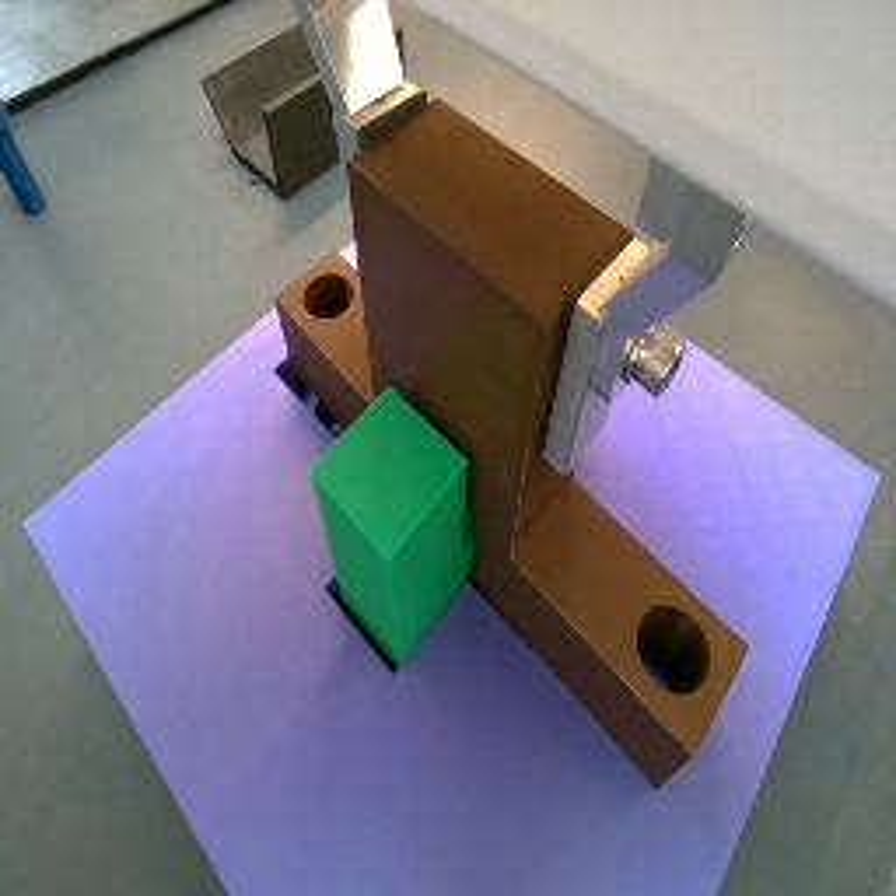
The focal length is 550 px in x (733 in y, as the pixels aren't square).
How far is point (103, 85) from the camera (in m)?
0.452
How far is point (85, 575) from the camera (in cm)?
19.1
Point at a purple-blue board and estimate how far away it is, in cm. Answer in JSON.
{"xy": [211, 596], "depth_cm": 18.7}
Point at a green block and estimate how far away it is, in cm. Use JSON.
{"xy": [393, 509], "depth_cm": 13.8}
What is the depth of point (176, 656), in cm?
17.7
